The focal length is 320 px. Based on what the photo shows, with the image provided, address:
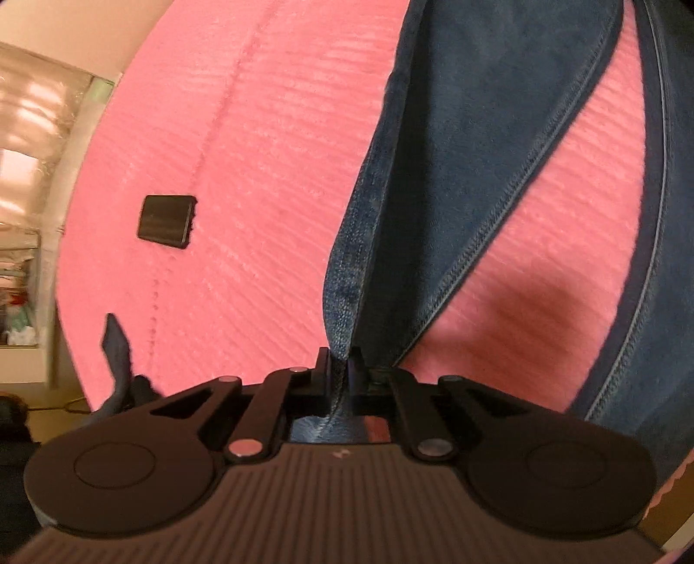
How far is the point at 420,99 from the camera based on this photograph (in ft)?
0.699

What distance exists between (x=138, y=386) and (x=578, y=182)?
21.68 inches

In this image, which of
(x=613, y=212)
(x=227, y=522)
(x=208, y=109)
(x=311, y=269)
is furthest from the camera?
(x=208, y=109)

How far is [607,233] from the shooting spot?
0.494 feet

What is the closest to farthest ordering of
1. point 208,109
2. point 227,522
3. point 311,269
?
point 227,522
point 311,269
point 208,109

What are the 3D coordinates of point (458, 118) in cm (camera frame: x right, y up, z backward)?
(8.1, 11.5, -20.0)

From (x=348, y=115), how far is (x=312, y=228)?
0.337 ft

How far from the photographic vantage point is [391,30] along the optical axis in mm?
233

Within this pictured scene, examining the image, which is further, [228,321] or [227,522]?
[228,321]

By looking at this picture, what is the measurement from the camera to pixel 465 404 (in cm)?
7.8

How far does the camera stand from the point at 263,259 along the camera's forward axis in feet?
0.915

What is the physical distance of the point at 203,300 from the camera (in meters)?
0.318

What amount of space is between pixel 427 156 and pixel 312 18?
0.247 metres

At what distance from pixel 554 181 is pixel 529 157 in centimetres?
2.3

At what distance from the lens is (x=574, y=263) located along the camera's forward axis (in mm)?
162

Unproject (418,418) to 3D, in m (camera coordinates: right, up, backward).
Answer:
(0.018, -0.034, -0.072)

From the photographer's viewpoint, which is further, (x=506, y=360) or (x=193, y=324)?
(x=193, y=324)

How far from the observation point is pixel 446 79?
205 mm

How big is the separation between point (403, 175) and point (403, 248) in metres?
0.053

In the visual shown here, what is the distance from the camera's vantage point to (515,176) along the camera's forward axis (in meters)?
0.181

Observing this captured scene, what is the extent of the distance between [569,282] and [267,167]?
10.52 inches

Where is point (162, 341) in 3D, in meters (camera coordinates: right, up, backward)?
(-0.235, -0.079, -0.359)

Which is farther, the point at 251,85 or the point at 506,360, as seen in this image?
the point at 251,85
